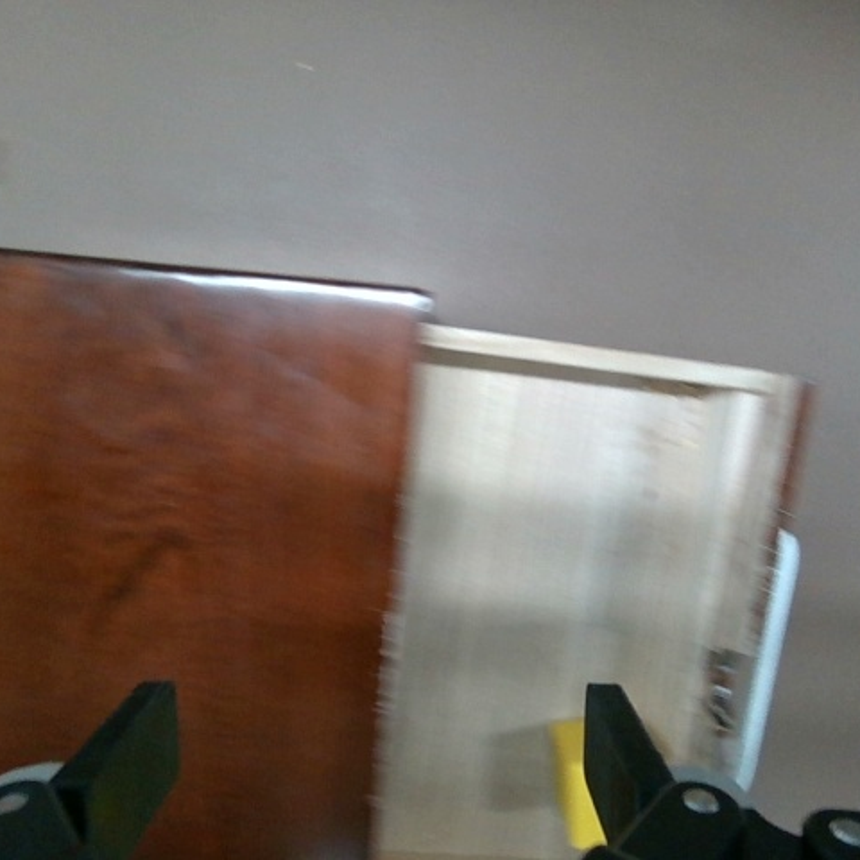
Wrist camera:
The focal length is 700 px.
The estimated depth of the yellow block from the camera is 394 millimetres.
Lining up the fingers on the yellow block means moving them 92 millimetres to the right and 168 millimetres down.
